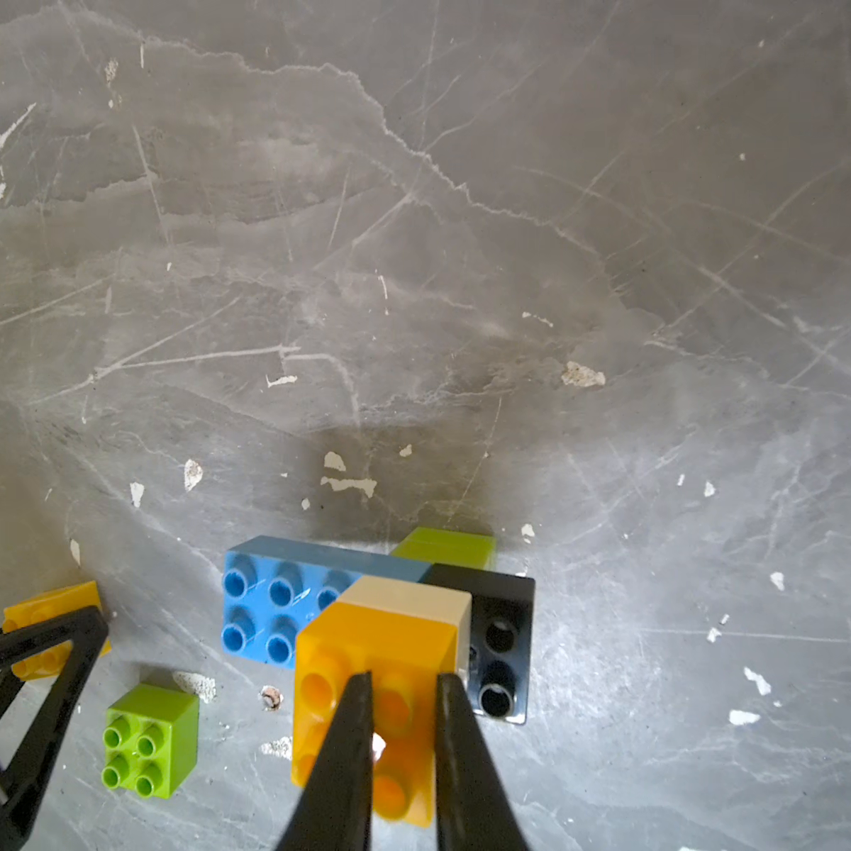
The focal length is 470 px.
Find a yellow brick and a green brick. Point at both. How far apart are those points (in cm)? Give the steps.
Yellow brick: pixel (354, 640), depth ≈ 8.9 cm
Green brick: pixel (155, 716), depth ≈ 18.8 cm
Gap in the image plane ≈ 11.2 cm
Depth gap = 18.8 - 8.9 = 9.9 cm
Distance = √(gap in the image plane² + depth gap²) = √(11.2² + 9.9²) = 14.9 cm
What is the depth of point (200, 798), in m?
0.202
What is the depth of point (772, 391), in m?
0.157
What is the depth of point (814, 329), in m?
0.154
